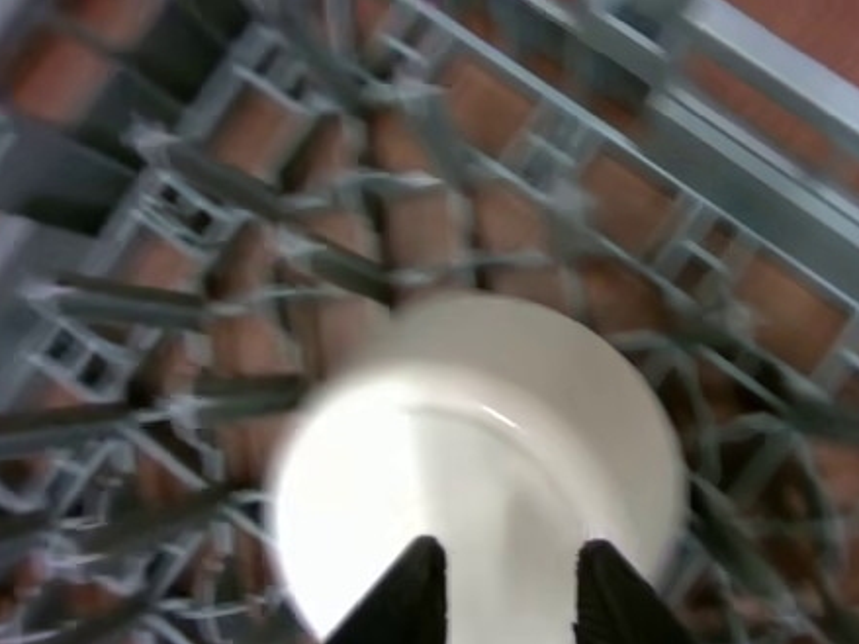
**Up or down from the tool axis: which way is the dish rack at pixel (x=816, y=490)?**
down

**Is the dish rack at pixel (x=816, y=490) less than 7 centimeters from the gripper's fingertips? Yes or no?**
no

